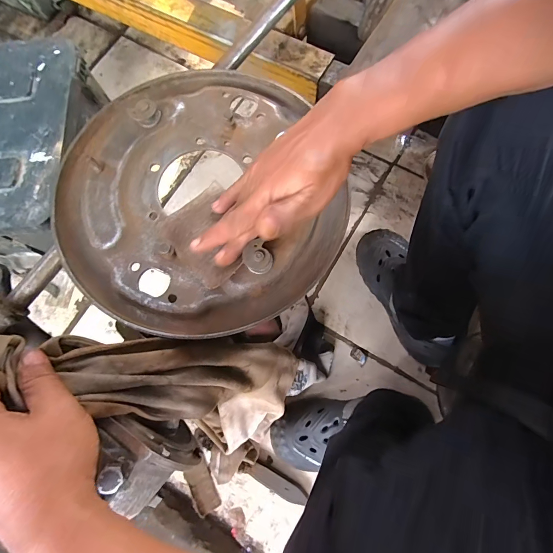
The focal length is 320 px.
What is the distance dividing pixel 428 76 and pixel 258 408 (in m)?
0.441

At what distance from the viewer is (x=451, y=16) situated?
235 mm

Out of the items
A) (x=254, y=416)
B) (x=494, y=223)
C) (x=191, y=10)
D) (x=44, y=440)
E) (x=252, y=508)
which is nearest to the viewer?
(x=44, y=440)

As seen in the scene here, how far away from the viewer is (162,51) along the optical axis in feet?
2.706

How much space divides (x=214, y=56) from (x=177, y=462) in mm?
749

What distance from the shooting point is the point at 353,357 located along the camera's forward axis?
0.633 metres

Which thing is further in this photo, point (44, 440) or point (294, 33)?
point (294, 33)

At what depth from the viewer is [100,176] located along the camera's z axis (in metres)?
0.334

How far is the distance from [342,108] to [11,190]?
21.19 inches

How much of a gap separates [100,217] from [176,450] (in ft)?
0.788

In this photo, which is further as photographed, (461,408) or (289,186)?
(461,408)

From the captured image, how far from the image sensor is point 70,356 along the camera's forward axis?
261 mm

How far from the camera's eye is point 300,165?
0.254 m

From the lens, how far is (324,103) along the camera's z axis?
0.260 metres

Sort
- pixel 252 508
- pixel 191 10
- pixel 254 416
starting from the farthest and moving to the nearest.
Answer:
pixel 191 10, pixel 252 508, pixel 254 416

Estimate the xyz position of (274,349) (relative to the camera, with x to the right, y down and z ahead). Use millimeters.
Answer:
(-3, 99, 438)

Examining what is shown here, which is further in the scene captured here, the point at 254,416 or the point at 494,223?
the point at 254,416

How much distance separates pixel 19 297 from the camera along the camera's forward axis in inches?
13.30

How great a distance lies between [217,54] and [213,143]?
464mm

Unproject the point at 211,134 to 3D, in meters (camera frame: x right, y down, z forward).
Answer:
(-0.072, -0.157, 0.355)

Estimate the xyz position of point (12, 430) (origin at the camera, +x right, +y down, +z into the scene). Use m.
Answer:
(-0.164, 0.095, 0.200)

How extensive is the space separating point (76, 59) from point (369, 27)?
1.633 feet

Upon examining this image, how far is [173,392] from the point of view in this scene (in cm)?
30.2
